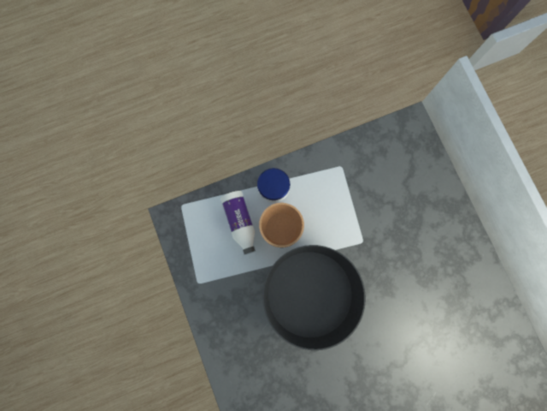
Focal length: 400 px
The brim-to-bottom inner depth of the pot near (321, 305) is 4.2 inches.
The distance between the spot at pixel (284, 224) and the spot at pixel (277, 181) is 4.5 inches.
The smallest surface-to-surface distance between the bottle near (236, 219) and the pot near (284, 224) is 0.7 inches.
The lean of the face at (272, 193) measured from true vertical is 88°.
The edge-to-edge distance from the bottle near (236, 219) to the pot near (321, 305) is 2.4 inches.
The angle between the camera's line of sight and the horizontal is 80°.
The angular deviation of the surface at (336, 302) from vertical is 90°.
